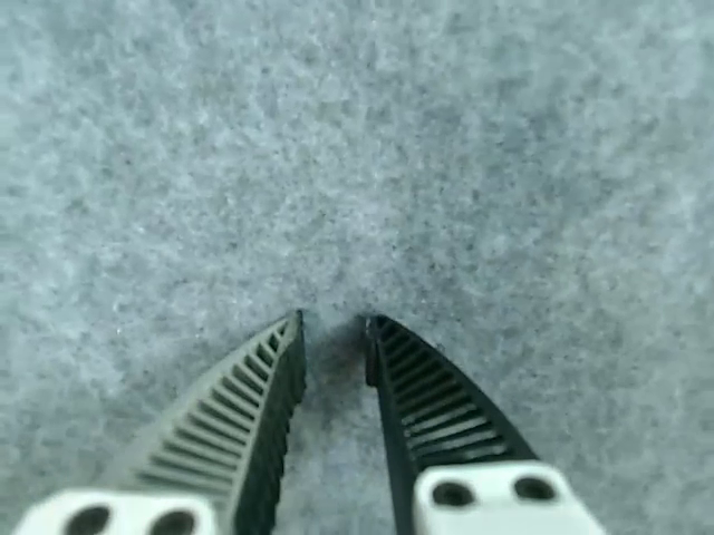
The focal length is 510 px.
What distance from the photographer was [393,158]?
135 millimetres

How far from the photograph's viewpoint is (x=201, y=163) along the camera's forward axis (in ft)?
0.436

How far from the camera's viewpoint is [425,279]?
5.70 inches

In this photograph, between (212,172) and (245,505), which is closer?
(245,505)

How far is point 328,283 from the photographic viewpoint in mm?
144

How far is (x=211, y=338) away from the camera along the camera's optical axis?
0.482 feet

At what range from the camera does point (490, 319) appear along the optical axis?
0.489ft

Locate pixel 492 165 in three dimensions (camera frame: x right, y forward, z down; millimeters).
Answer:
(39, 137, -27)

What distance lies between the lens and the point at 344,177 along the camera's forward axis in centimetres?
13.6

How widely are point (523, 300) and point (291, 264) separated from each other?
6.8 cm

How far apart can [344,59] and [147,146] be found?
0.055 metres

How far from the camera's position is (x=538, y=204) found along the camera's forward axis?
0.459 feet

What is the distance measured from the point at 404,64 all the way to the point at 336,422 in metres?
0.104

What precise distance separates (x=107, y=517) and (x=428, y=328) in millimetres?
98

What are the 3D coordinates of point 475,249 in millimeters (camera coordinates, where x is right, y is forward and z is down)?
(36, 143, -4)

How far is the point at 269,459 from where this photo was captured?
0.096 metres

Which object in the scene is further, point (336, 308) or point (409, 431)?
point (336, 308)

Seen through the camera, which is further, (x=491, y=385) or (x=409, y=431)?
(x=491, y=385)

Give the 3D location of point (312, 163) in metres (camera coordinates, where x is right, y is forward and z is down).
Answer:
(-0.009, 0.134, -0.027)

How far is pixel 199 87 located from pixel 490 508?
11.2 cm

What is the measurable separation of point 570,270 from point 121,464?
0.123 metres
